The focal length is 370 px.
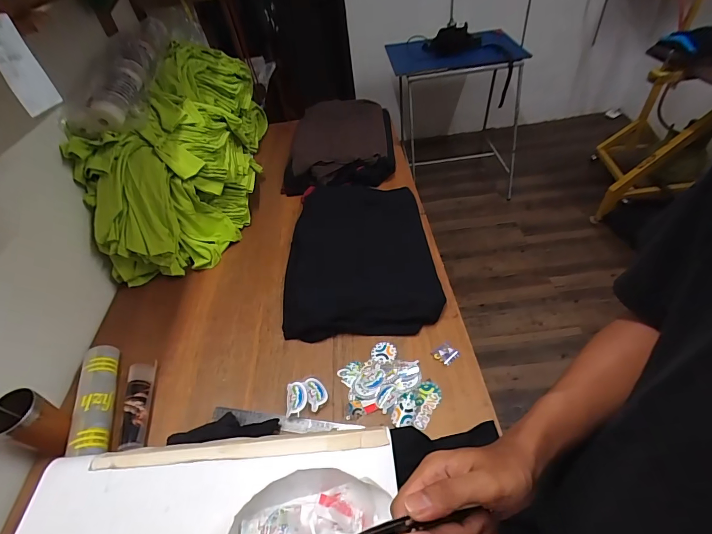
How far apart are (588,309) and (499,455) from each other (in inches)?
70.18

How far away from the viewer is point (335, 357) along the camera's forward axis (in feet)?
2.642

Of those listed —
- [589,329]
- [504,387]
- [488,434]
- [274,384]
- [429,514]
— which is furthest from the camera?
[589,329]

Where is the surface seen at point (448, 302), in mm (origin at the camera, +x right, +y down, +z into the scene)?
(222, 85, 878)

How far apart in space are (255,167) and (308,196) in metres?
0.230

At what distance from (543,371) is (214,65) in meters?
1.727

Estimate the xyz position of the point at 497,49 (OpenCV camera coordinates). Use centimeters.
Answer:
(80.2, -122.8, 207.2)

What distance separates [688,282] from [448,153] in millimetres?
2492

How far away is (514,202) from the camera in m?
2.453

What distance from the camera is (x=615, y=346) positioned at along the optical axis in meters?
0.385

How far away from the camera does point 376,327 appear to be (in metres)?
0.832

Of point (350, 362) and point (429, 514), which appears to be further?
point (350, 362)

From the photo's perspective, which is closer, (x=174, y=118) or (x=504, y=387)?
(x=174, y=118)

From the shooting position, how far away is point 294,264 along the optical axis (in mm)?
976

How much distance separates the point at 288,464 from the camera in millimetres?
507

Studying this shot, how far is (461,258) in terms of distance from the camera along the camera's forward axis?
2083 mm

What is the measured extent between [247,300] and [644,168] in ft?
7.404

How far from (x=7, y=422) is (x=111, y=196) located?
20.69 inches

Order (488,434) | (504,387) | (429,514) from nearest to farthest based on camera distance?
(429,514)
(488,434)
(504,387)

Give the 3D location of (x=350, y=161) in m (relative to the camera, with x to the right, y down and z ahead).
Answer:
(-0.018, -0.350, 1.215)

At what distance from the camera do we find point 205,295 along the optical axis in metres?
0.970

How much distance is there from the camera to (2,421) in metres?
0.635

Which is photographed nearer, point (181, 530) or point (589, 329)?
point (181, 530)
